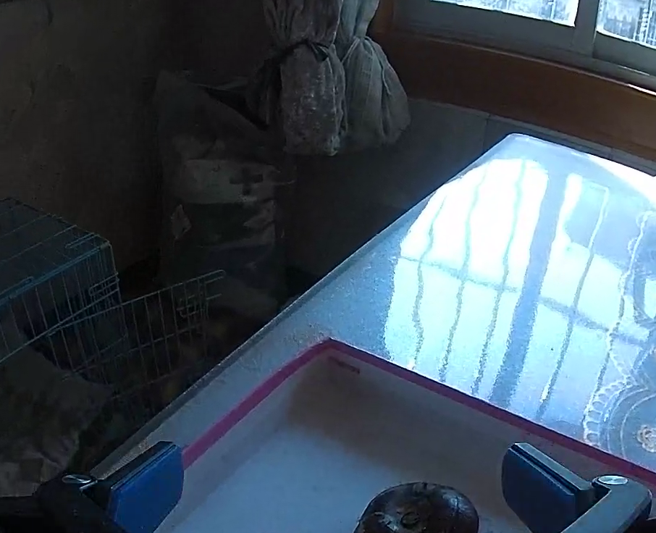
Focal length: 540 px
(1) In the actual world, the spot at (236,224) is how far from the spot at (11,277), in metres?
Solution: 0.681 metres
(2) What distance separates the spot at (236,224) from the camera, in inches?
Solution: 56.6 inches
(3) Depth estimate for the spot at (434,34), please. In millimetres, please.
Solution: 1225 millimetres
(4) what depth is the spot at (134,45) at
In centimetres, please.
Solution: 136.7 centimetres
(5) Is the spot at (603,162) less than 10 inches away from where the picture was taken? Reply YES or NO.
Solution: NO
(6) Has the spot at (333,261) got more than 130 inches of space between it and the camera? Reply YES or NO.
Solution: NO
